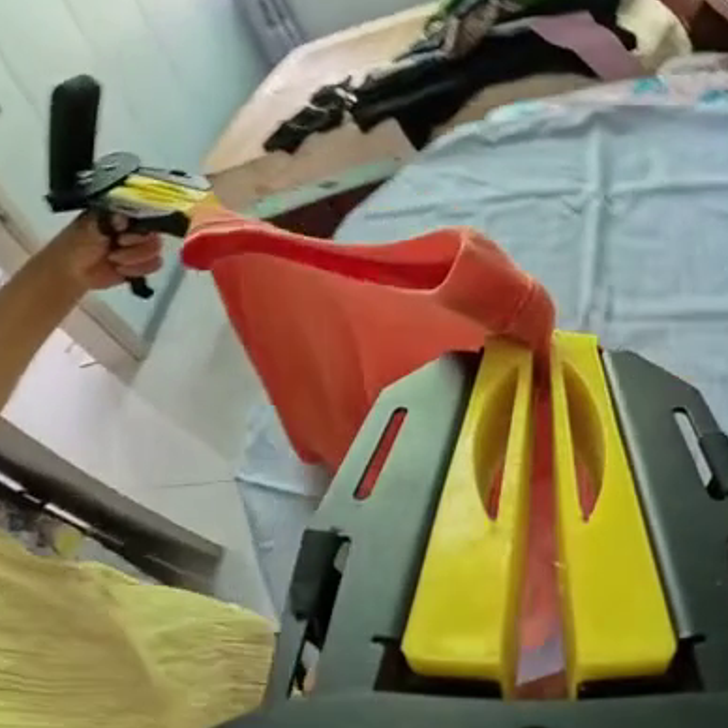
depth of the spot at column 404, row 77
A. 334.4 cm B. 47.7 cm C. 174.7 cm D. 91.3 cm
C.
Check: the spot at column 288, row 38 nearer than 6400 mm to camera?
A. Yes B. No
A.
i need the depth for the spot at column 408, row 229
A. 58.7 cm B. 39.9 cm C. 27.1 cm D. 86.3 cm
D.
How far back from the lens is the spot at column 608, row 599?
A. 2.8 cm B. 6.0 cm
B.
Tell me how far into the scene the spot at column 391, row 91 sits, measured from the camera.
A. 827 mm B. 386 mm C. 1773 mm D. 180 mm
C.
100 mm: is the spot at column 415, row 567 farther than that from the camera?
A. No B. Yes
A.
